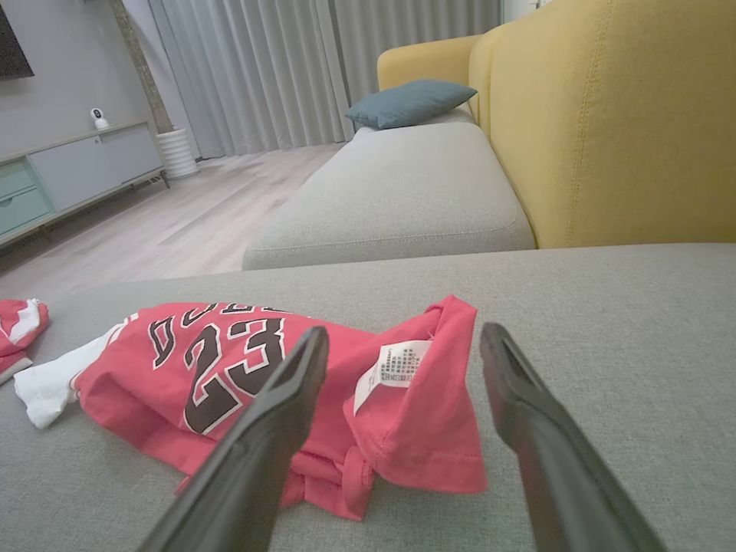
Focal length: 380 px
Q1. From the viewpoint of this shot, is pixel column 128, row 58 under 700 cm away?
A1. yes

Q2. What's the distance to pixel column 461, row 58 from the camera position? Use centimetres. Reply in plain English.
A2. Pixel column 461, row 58 lies at roughly 252.2 cm from the camera.

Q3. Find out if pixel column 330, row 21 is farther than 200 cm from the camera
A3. yes

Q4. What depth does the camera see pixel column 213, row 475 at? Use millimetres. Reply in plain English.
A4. Seen from the camera, pixel column 213, row 475 lies at a depth of 62 mm.

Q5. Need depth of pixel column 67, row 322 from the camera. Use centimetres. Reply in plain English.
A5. From the viewpoint of this photo, pixel column 67, row 322 is 51.1 cm away.

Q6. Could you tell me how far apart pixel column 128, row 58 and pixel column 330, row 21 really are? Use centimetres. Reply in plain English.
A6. The vector from pixel column 128, row 58 to pixel column 330, row 21 has a length of 164.1 cm.

